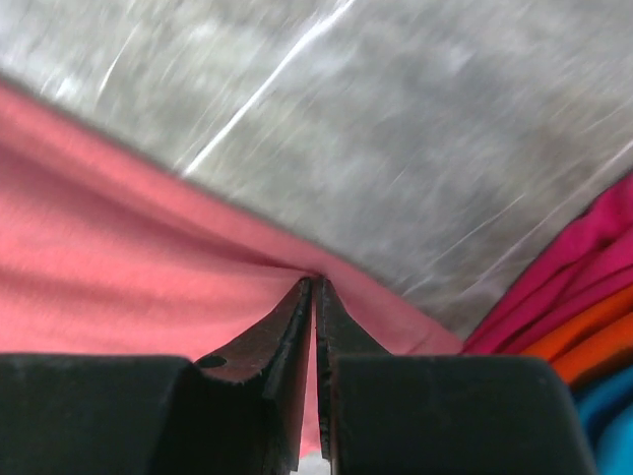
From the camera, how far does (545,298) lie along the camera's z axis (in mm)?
162

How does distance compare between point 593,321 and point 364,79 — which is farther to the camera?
point 593,321

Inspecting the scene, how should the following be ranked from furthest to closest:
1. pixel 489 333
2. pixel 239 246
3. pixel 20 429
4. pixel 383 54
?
pixel 489 333, pixel 239 246, pixel 383 54, pixel 20 429

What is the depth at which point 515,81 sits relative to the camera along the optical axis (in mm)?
127

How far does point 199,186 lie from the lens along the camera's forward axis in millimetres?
127

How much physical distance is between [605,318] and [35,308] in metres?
0.204

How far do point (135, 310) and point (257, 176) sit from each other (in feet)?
0.226

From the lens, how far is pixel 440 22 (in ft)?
0.374

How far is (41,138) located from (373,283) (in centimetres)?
11.9

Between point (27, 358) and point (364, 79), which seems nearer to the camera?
point (27, 358)

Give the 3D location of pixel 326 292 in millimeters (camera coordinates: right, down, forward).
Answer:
(3, 17, 125)

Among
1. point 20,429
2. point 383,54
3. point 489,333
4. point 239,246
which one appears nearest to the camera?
point 20,429

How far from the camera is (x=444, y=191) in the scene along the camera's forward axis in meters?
0.143

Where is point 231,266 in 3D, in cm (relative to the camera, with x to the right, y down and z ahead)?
(-3.0, 1.1, 14.4)

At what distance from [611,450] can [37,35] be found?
0.207m

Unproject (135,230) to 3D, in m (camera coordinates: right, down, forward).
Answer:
(-0.059, -0.002, 0.131)

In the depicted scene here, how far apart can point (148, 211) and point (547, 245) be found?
156 millimetres

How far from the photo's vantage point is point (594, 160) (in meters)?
0.147

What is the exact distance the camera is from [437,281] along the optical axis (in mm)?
165

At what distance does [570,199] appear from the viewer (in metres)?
0.155

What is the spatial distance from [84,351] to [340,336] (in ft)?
0.374

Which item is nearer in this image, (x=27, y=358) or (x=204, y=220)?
(x=27, y=358)

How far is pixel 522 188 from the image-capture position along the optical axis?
0.148 meters
